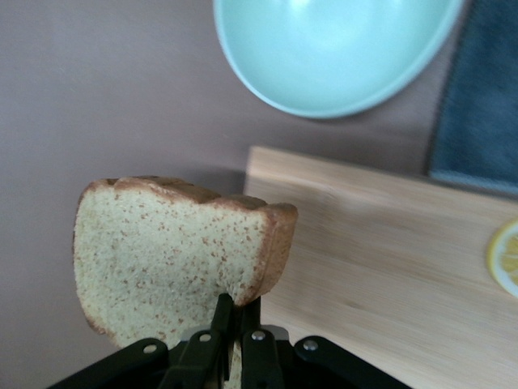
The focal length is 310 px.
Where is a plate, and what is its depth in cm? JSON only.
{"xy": [316, 58], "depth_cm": 21.5}
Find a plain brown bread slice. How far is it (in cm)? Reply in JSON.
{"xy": [163, 245], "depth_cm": 15.9}
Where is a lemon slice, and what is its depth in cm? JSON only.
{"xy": [503, 253], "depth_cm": 19.6}
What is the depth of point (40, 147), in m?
0.381
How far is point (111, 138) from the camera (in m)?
0.329
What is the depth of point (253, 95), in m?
0.255
